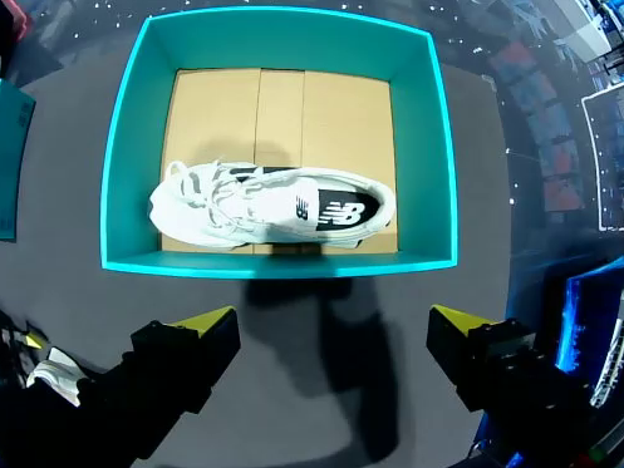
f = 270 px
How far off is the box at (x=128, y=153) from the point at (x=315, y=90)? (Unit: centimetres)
Somewhere around 28.0 cm.

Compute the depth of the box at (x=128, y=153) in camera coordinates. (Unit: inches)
The camera is 9.5 in from the box at (x=128, y=153).

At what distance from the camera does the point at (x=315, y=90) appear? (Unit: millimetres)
About 365 mm.

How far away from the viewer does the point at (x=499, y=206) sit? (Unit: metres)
It's 0.427 m away.

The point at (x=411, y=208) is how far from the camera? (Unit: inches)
The camera is 13.7 in from the point at (x=411, y=208).

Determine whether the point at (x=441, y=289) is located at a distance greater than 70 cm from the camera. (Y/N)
N

